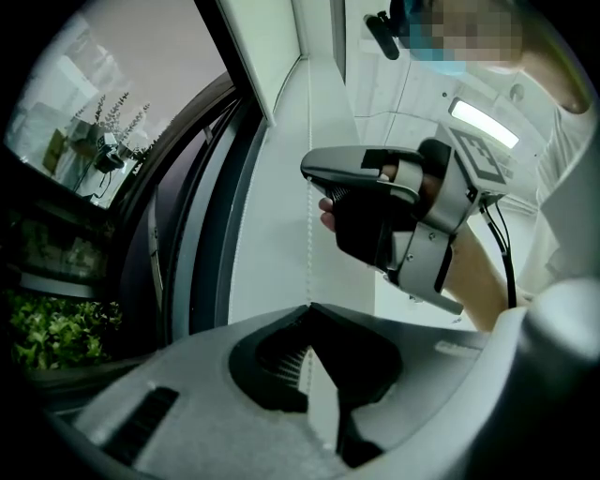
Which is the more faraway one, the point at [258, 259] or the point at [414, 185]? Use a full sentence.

Of the point at [258, 259] and the point at [414, 185], the more distant from the viewpoint is the point at [258, 259].

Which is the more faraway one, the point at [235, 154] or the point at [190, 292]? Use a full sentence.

Of the point at [235, 154] and the point at [190, 292], the more distant from the viewpoint is the point at [235, 154].

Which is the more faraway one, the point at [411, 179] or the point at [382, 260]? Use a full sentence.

Of the point at [411, 179] and the point at [382, 260], the more distant from the viewpoint is the point at [382, 260].

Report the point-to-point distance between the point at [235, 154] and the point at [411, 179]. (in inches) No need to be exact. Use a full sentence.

A straight line from the point at [235, 154] to the point at [411, 179] would be 12 inches long.

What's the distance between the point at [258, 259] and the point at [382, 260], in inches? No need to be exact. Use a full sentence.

The direct distance between the point at [258, 259] and the point at [382, 260] works out to 7 inches.

